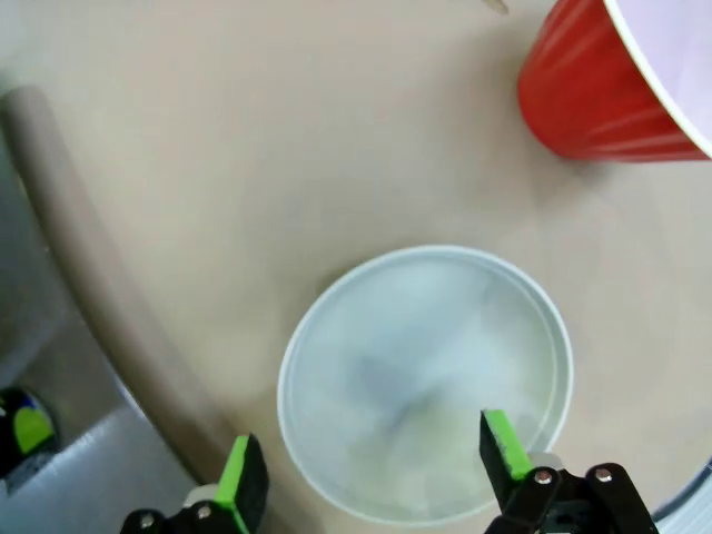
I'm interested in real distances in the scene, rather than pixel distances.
Please determine how far apart the spot at pixel (607, 336) and the spot at pixel (357, 340) are. Answer: Somewhere around 14.8 centimetres.
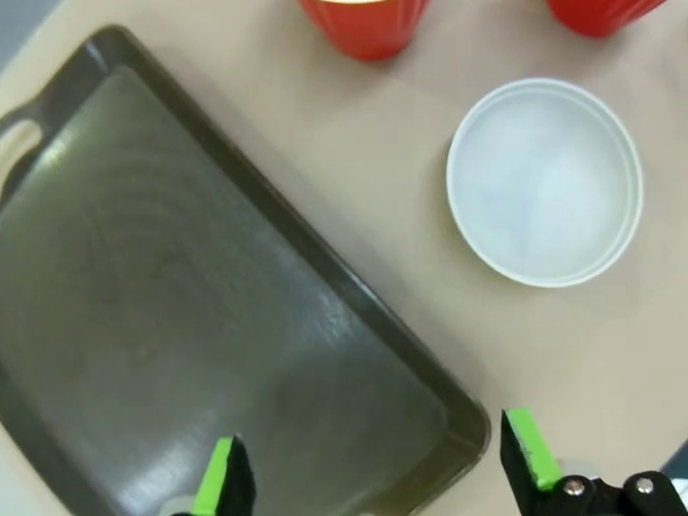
Please determine how far apart the bowl at pixel (543, 178) and the spot at pixel (491, 455) are. Answer: Somewhere around 17.7 centimetres.
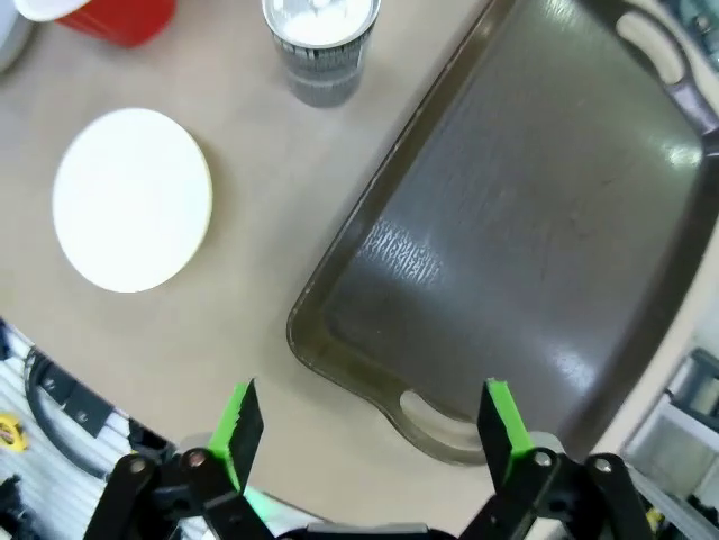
Please determine how far apart the spot at pixel (226, 252) and the spot at pixel (539, 213) are. Answer: Somewhere around 23.0 centimetres.
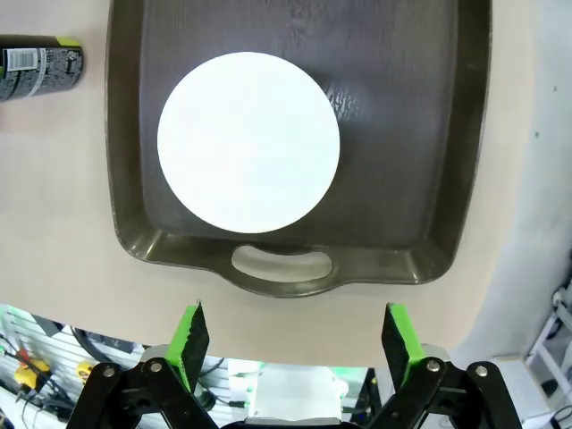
Please determine how far apart the bowl at pixel (249, 155) and the spot at pixel (54, 158) are. Answer: Somewhere around 21.8 centimetres.
